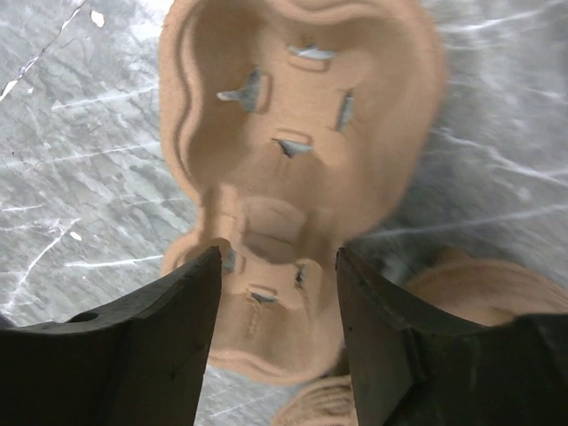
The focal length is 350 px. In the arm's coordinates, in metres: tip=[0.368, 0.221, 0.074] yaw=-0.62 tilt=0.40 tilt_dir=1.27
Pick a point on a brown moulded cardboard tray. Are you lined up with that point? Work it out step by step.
Brown moulded cardboard tray: pixel (300, 104)
Spot straight below the gripper: (283, 236)
Offset right in the picture ≈ 0.003 m
Offset up in the picture ≈ 0.051 m
Picture right, in the arm's axes = (cos(yaw), sin(yaw)) = (cos(-0.62), sin(-0.62)) = (0.814, -0.581)
Picture up, in the arm's axes = (-sin(yaw), cos(yaw)) = (0.581, 0.814)
Move = offset right × picture right + offset up × picture up = 0.003 × (0.814, -0.581) + 0.051 × (0.581, 0.814) = (0.032, 0.040) m
New position = tip + move = (0.368, 0.221) + (0.032, 0.040) = (0.400, 0.261) m
Length of the move = √(0.032² + 0.040²) = 0.051 m
Lined up (within 0.02 m)? 0.051 ≥ 0.02, so no
